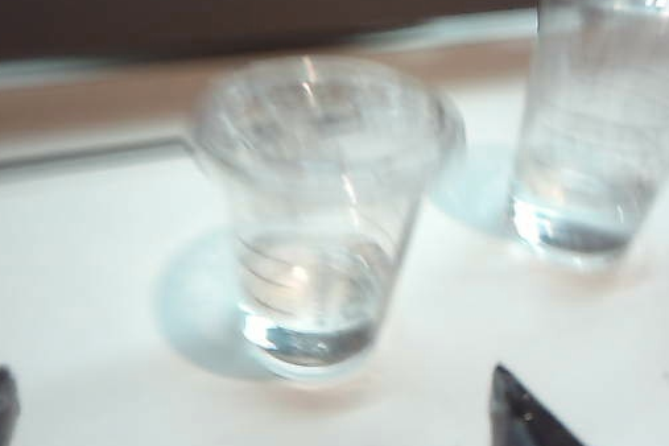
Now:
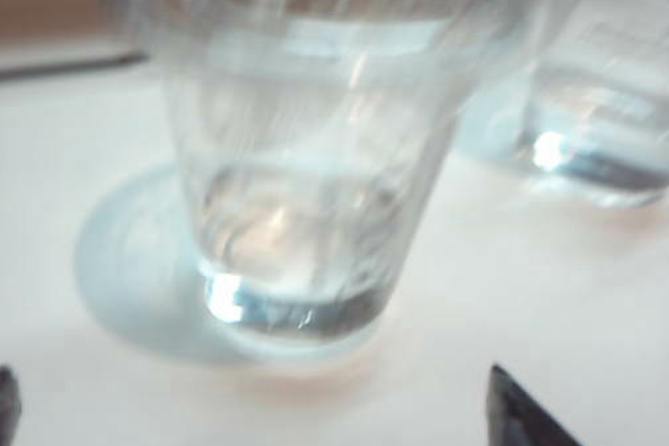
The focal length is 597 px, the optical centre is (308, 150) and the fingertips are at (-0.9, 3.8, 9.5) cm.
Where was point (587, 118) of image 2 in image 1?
[555, 194]
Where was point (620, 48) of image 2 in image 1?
[576, 139]
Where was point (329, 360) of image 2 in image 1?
[333, 379]
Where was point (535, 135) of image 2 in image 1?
[515, 207]
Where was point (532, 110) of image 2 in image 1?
[513, 186]
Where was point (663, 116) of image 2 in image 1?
[614, 192]
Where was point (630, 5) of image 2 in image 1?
[579, 105]
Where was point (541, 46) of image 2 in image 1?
[520, 130]
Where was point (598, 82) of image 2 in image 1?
[561, 166]
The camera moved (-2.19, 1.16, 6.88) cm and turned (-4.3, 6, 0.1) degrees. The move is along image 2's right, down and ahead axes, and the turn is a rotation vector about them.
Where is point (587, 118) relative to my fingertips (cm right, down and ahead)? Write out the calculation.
Match in image 1: (555, 194)
Lens distortion: small
Without the rotation = (555, 194) rotated by (4.3, -6, -0.1) degrees = (484, 148)
Shift in x = 484 - 587 = -103 px
Pixels from centre = 484 - 308 = 176 px
Depth = (focal length × move right - pixels from centre × move ahead) / shift = (597 × (-2.19) - 176 × 6.88) / (-103) = (-1307.43 - 1210.88) / (-103) = -2518.31 / (-103) = 24.4 cm
Right of the camera = (x - centre x) × depth / focal length = (587 - 308) × 24.4 / 597 = 11.4 cm
Down from the camera = (y - centre y) × depth / focal length = (118 - 150) × 24.4 / 597 = -1.3 cm
From the fingertips = (right, down, depth) - fingertips = (11.4, -1.3, 24.4) - (-0.9, 3.8, 9.5) = (12.3, -5.1, 14.9) cm
Between the fingers? no
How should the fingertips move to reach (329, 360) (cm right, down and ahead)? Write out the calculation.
Match in image 1: (333, 379)
Lens distortion: small
Without the rotation = (333, 379) rotated by (4.3, -6, -0.1) degrees = (271, 329)
Shift in x = 271 - 329 = -58 px
Pixels from centre = 271 - 308 = -37 px
Depth = (focal length × move right - pixels from centre × move ahead) / shift = (597 × (-2.19) - (-37) × 6.88) / (-58) = (-1307.43 - (-254.56)) / (-58) = -1052.87 / (-58) = 18.2 cm
Right of the camera = (x - centre x) × depth / focal length = (329 - 308) × 18.2 / 597 = 0.6 cm
Down from the camera = (y - centre y) × depth / focal length = (360 - 150) × 18.2 / 597 = 6.4 cm
From the fingertips = (right, down, depth) - fingertips = (0.6, 6.4, 18.2) - (-0.9, 3.8, 9.5) = (1.5, 2.6, 8.7) cm
Between the fingers? no
